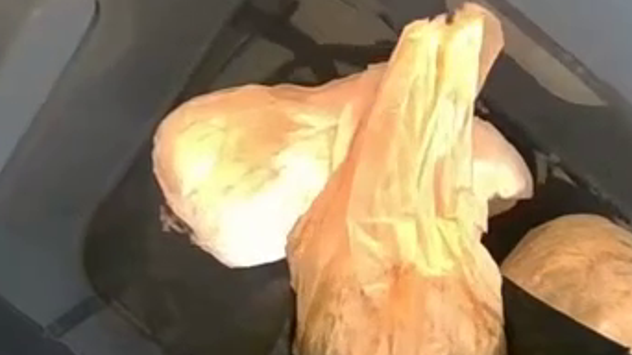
Which lies at a shorter distance from the camera: the point at (8,213) or the point at (291,37)? Return JSON. Answer: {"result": "point at (291,37)"}
What's the distance from my viewpoint to the point at (2,41)? Measure in cm. Return JSON. Answer: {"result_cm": 18.8}
What's the z-distance of the point at (217,134) from the camera? Measure in cm. Return JSON. Answer: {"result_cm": 13.0}
Where along the depth axis is the point at (82,196), counting from the camera? Measure in cm. Return JSON. Answer: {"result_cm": 19.4}
